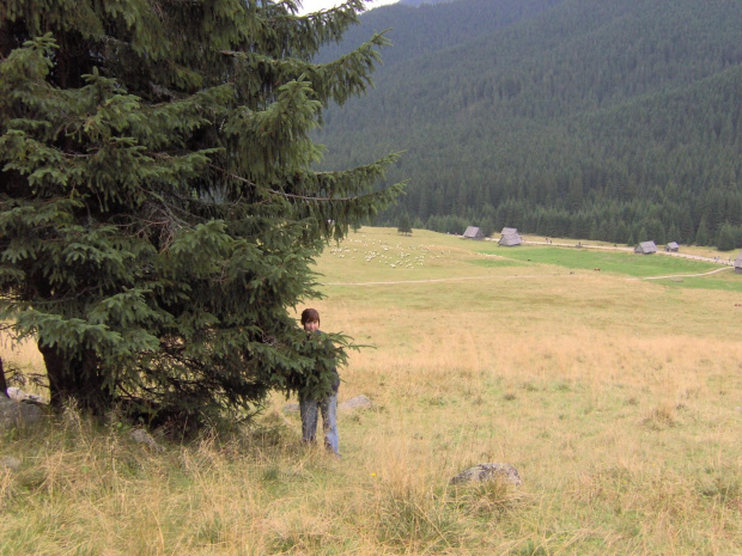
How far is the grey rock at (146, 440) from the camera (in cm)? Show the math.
Edges: (133, 429), (160, 452)
True size ~ 36.2 cm
Size in the image = sqrt((160 - 133)**2 + (452 - 429)**2) = 35 px
Focal length ~ 510 px
Distance = focal length * true size / size in the image = 510 * 36.2 / 35 = 527.5 cm
